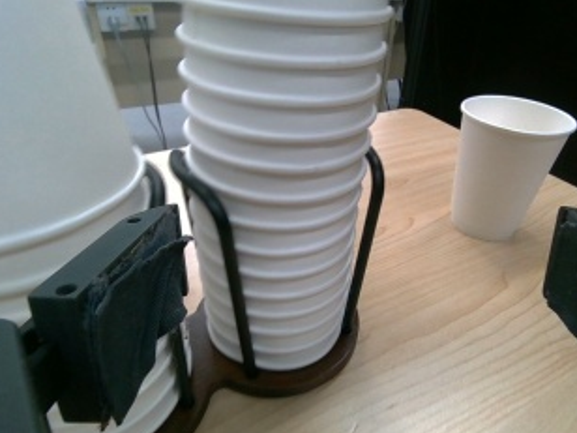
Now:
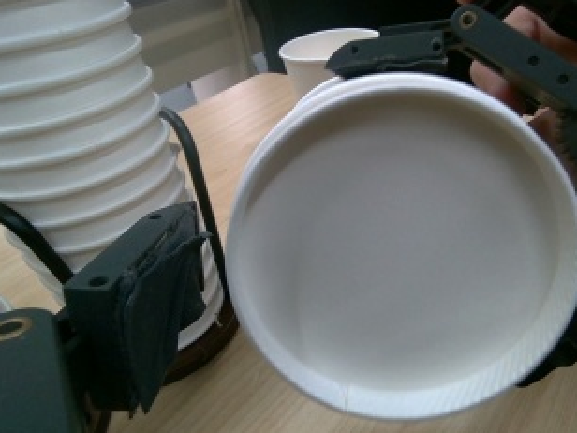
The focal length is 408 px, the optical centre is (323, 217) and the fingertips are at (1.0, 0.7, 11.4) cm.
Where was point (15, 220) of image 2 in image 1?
[217, 207]
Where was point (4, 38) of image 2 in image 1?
[295, 56]
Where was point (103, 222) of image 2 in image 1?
[286, 236]
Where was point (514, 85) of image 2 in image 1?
out of view
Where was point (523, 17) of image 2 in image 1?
out of view
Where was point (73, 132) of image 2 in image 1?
[303, 151]
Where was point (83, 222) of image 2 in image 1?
[270, 230]
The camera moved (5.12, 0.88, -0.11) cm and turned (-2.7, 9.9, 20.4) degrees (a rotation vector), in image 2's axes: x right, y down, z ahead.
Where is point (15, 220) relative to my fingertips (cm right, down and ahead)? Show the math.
Same point in image 1: (217, 207)
Lens distortion: small
Corrected for the turn = (217, 207) rotated by (2.7, -9.9, -20.4) degrees = (139, 240)
Shift in x = 139 - 15 = 124 px
Pixels from centre = 139 - 323 = -184 px
Depth = (focal length · move right - pixels from centre · move ahead) / shift = (408 · 5.12 - (-184) · (-0.11)) / 124 = (2088.96 - 20.24) / 124 = 2068.72 / 124 = 16.7 cm
Right of the camera = (x - centre x) · depth / focal length = (15 - 323) · 16.7 / 408 = -12.6 cm
Down from the camera = (y - centre y) · depth / focal length = (220 - 217) · 16.7 / 408 = 0.1 cm
From the fingertips = (right, down, depth) - fingertips = (-12.6, 0.1, 16.7) - (1.0, 0.7, 11.4) = (-13.6, -0.6, 5.3) cm
Between the fingers? no
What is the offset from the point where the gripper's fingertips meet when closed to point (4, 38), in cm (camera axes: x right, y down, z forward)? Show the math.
Same point in image 1: (295, 56)
Lens distortion: small
Corrected for the turn = (295, 56) rotated by (2.7, -9.9, -20.4) degrees = (161, 61)
Shift in x = 161 - 4 = 157 px
Pixels from centre = 161 - 323 = -162 px
Depth = (focal length · move right - pixels from centre · move ahead) / shift = (408 · 5.12 - (-162) · (-0.11)) / 157 = (2088.96 - 17.82) / 157 = 2071.14 / 157 = 13.2 cm
Right of the camera = (x - centre x) · depth / focal length = (4 - 323) · 13.2 / 408 = -10.3 cm
Down from the camera = (y - centre y) · depth / focal length = (38 - 217) · 13.2 / 408 = -5.8 cm
From the fingertips = (right, down, depth) - fingertips = (-10.3, -5.8, 13.2) - (1.0, 0.7, 11.4) = (-11.3, -6.5, 1.8) cm
Between the fingers? no
